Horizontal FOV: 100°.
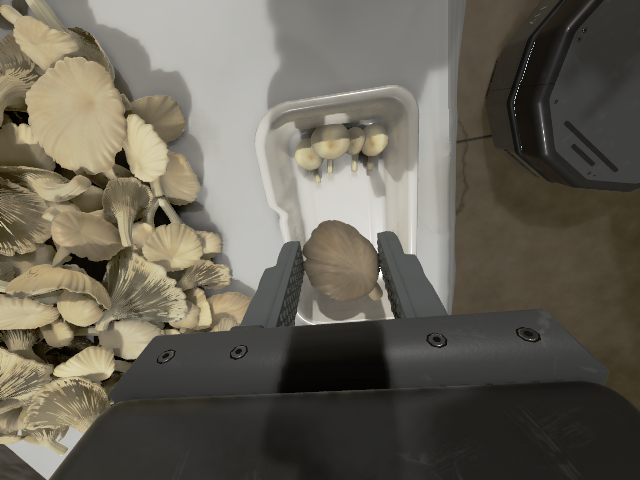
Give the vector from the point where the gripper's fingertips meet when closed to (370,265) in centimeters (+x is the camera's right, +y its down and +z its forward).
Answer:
(1.6, 0.8, -1.3)

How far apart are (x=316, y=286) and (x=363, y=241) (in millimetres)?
36

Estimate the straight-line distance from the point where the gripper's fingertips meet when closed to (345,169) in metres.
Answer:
0.074

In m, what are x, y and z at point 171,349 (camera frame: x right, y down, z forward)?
(-0.042, 0.031, 0.076)

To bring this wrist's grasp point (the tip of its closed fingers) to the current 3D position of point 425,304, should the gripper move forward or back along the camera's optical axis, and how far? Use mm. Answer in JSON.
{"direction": "back", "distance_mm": 68}

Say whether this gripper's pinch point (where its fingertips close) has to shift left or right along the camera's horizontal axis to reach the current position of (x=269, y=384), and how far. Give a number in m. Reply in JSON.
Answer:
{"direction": "left", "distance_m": 0.023}

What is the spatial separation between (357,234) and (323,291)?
0.120ft

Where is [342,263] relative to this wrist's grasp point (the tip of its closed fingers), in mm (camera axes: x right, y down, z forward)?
(1, 6, -15)

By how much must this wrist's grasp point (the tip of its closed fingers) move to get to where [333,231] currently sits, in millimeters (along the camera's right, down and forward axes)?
(-4, -11, -13)

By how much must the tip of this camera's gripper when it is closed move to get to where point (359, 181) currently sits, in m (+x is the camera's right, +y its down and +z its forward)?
(0.019, -0.052, 0.045)

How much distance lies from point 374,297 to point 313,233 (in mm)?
55

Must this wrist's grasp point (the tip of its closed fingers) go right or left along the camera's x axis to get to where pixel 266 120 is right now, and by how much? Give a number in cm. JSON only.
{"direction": "left", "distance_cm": 4.4}

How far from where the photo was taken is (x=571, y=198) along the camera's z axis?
37.35 inches

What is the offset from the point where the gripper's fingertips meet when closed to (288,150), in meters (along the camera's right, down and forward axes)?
(-0.035, -0.072, 0.034)

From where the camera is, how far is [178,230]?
0.682ft

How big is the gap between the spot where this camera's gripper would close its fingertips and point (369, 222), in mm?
69

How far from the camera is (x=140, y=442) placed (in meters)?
0.053

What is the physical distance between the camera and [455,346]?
63 mm

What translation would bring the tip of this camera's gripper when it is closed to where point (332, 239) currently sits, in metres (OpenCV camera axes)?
(-0.005, -0.007, -0.014)

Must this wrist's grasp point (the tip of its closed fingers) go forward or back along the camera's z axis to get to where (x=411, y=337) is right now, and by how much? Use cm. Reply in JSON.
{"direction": "back", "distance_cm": 9.6}
